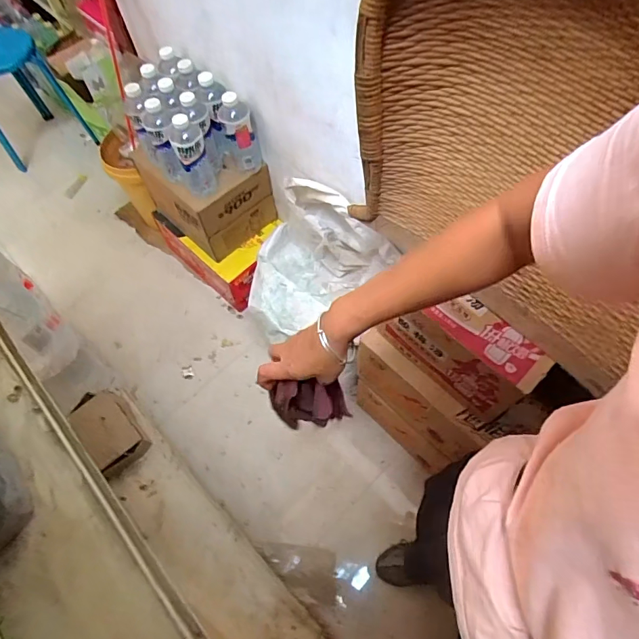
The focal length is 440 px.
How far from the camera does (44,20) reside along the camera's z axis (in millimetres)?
2039

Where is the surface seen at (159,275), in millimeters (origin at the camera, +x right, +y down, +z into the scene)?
(-739, -205, 2046)

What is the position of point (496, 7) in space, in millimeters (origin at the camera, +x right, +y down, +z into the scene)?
(218, -384, 545)

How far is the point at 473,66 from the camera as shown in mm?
606

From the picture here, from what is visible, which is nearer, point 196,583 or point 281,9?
point 281,9

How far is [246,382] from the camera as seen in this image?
149.2 centimetres

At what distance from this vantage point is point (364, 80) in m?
0.603

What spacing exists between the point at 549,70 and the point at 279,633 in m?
1.234

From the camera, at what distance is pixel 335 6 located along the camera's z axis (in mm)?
776

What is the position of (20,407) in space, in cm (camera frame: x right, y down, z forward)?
(-51.4, 15.2, 76.3)

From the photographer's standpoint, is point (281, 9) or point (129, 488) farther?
point (129, 488)

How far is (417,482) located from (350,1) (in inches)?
46.81

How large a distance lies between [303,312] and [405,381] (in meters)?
0.402

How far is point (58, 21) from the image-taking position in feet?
6.676

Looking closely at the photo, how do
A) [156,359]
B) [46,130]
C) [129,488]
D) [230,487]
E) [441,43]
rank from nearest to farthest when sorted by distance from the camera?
[441,43] < [129,488] < [230,487] < [156,359] < [46,130]

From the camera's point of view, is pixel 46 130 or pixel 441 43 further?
pixel 46 130

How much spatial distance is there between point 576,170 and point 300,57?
0.818 m

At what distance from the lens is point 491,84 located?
60.8 centimetres

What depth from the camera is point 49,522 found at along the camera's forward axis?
0.683 metres

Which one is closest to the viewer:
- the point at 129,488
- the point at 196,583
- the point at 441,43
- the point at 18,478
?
the point at 441,43

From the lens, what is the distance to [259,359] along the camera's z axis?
5.067 ft

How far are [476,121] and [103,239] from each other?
1742 millimetres

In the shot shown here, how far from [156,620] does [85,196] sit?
1756 mm
